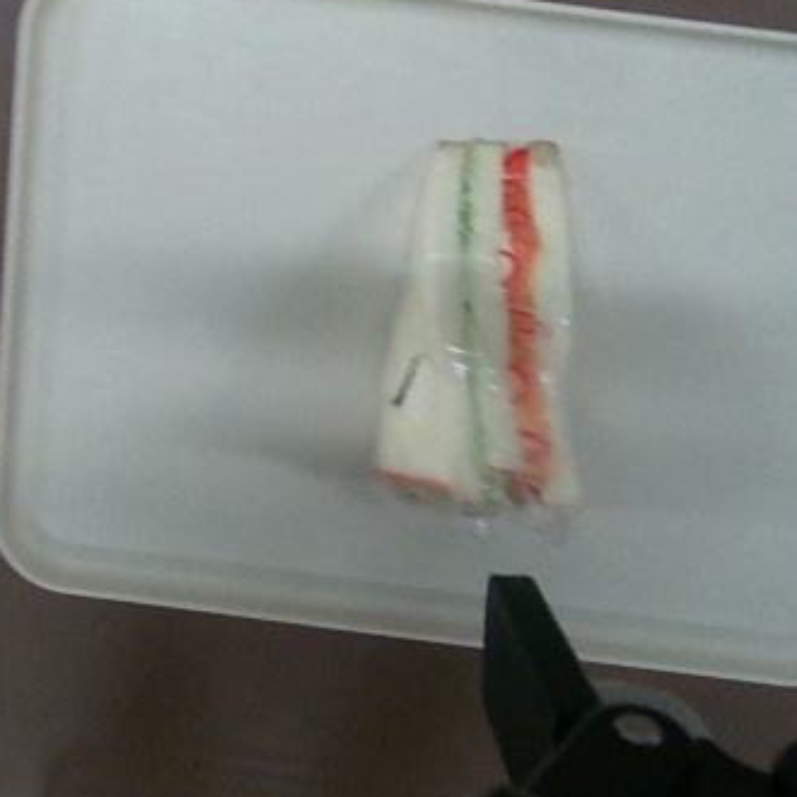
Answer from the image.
the tray @ x=187, y=228 L/R of the gripper: Left
the tray @ x=187, y=228 up/down from approach axis (gripper frame): 3.9 centimeters up
the tray @ x=187, y=228 forward separation from the gripper tips along the gripper's pointing direction: 22.5 centimeters
